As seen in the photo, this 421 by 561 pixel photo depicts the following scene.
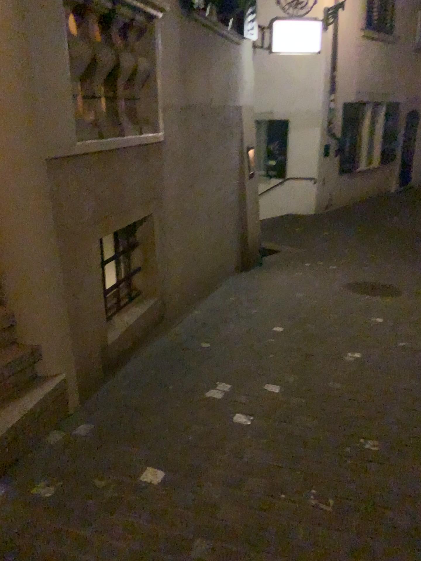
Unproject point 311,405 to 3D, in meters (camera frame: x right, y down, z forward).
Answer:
(0.63, 0.81, 2.85)

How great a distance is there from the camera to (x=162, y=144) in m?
3.64

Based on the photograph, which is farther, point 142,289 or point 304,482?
point 142,289

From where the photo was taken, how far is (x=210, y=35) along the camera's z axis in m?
4.47

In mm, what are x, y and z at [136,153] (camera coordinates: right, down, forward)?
(-511, -839, 3217)

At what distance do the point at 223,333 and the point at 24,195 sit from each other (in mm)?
2275

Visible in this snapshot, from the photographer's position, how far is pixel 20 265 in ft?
7.36

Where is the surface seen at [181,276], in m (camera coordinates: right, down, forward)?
(-0.26, 0.02, 4.42)

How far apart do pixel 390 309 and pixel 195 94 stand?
9.72 feet

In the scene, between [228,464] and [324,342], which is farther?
[324,342]

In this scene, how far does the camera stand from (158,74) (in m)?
3.46

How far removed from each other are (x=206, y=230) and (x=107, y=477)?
3.24 meters

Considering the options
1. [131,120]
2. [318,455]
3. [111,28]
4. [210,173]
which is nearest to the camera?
[318,455]

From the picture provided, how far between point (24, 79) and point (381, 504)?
2426mm

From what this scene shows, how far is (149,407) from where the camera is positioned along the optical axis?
8.85 feet

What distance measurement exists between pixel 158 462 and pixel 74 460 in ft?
1.28

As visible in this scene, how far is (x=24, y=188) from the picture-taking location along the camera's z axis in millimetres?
2145

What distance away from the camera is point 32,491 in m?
1.97

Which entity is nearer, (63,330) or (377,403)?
(63,330)

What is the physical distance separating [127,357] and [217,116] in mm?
2883

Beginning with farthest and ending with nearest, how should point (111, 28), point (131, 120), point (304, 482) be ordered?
point (131, 120), point (111, 28), point (304, 482)

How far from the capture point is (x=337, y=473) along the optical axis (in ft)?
7.23

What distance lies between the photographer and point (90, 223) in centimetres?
268
